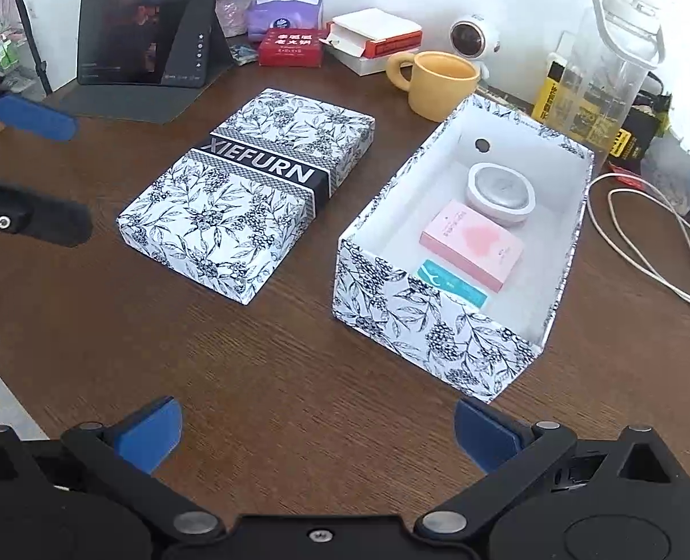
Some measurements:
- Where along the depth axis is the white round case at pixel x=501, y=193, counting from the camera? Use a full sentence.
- The white round case at pixel x=501, y=193 has a depth from the camera of 42.7 centimeters.
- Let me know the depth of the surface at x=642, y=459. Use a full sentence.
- In camera coordinates, the surface at x=642, y=459 has a depth of 6.8 centimeters.
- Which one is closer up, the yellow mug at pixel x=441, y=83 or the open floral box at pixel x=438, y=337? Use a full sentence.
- Between the open floral box at pixel x=438, y=337 and the yellow mug at pixel x=441, y=83, the nearer to the camera turns out to be the open floral box.
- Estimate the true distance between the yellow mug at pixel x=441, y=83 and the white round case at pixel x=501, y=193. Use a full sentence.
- The white round case at pixel x=501, y=193 lies at a distance from the yellow mug at pixel x=441, y=83 of about 18.6 centimeters.
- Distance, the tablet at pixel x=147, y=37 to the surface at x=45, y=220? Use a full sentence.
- The 3D distance between the tablet at pixel x=147, y=37 and the surface at x=45, y=220 comes to 59.2 centimeters.
